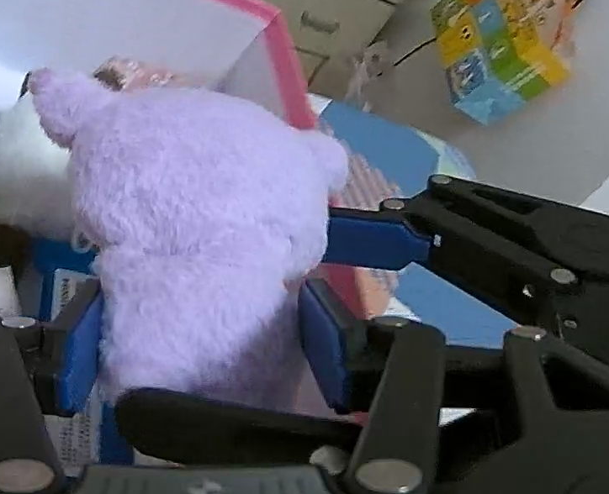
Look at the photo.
Which one's further back, the point at (164, 349) or the point at (530, 260)?
The more distant is the point at (530, 260).

Which of the two, the white plush seen at (24, 167) or the purple plush bear seen at (202, 218), is further from the camera?
The white plush.

depth of the point at (320, 80)
Use cm.
Close to 141 cm.

What's the depth of the point at (580, 66) in this frame? Use cm.
I'd say 97 cm.

Estimate the camera's range to the point at (413, 13). Use cm.
Its depth is about 132 cm.

Between the white plush seen at (24, 167) and the purple plush bear seen at (202, 218), how far is it? Use cm.
That's roughly 14 cm.

I'd like to know which is nearer the camera: the point at (550, 368) or the point at (340, 47).
Should be the point at (550, 368).

